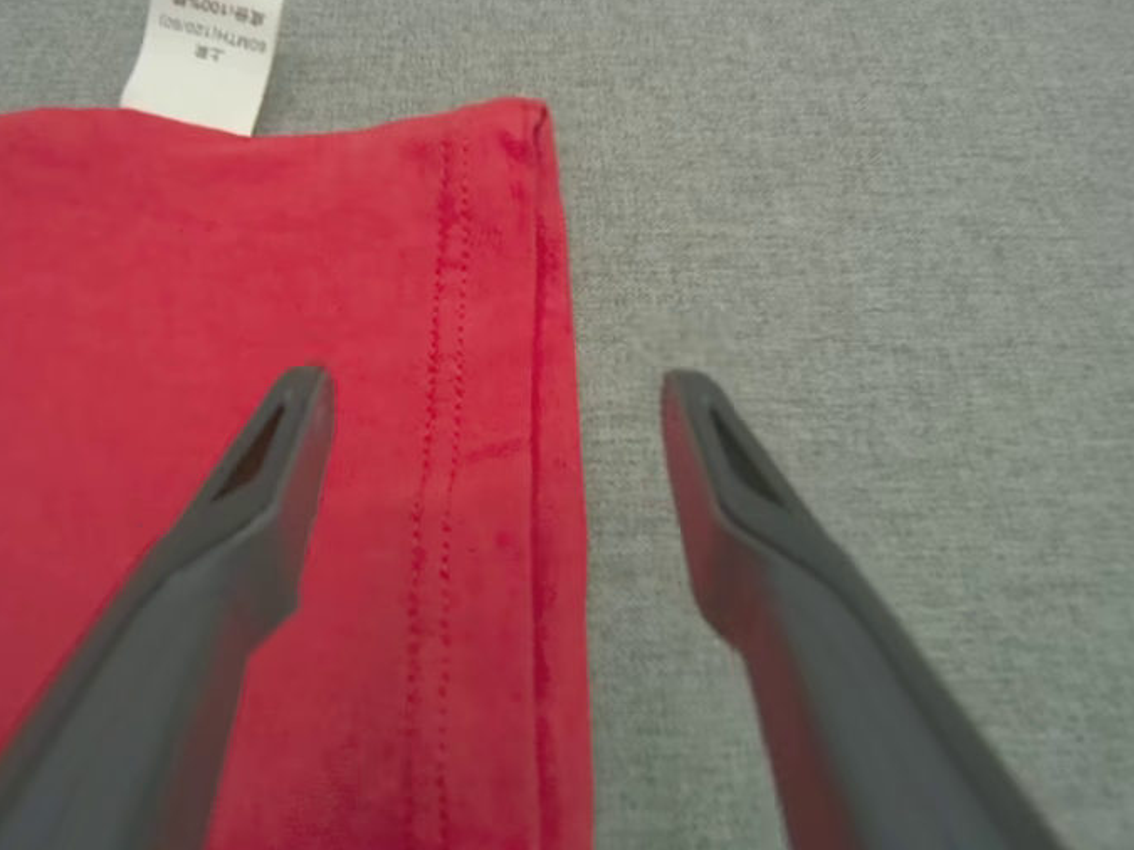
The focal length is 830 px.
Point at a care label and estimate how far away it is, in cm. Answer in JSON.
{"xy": [202, 47], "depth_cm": 16.7}
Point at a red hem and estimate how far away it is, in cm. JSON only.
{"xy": [498, 274], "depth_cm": 14.8}
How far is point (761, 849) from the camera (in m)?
0.109
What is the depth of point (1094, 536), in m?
0.128
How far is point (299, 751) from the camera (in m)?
0.115
